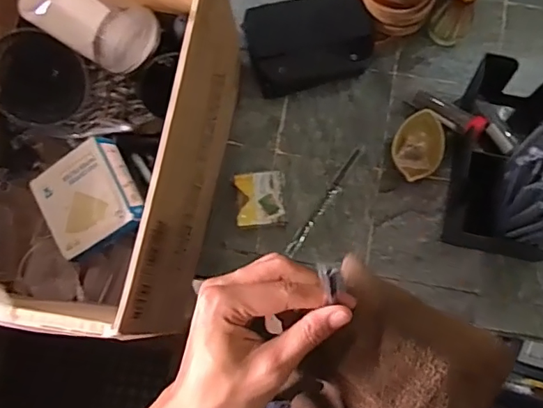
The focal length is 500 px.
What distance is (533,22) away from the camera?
766mm

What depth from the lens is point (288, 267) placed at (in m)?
0.338

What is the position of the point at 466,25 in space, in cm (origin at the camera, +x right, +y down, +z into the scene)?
(27.5, -25.2, 70.5)

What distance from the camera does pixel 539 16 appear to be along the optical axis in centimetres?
76.7

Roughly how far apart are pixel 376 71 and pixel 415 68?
6.0cm

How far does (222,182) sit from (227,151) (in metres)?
0.048

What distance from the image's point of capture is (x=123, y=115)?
70.0cm

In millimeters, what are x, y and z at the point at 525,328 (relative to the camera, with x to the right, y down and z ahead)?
(337, 164, 647)

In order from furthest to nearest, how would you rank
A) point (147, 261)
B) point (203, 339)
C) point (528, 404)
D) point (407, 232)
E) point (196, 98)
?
point (528, 404)
point (407, 232)
point (196, 98)
point (147, 261)
point (203, 339)

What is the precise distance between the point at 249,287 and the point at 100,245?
1.140 feet

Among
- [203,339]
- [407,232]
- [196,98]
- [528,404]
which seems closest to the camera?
[203,339]

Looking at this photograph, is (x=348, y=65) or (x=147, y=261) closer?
(x=147, y=261)

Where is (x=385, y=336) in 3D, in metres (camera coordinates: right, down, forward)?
(0.078, 0.090, 0.338)

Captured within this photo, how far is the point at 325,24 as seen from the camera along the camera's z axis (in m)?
0.720

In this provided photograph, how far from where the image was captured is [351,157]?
2.333 feet

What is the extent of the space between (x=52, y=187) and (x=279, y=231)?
29.0 centimetres

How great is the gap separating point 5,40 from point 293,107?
0.374 meters

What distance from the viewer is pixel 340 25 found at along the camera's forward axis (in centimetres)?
72.1

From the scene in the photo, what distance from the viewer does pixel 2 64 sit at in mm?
642

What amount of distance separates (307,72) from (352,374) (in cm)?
49.1

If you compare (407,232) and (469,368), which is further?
(407,232)

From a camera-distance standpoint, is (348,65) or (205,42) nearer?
(205,42)

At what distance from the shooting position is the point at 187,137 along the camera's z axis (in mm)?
518
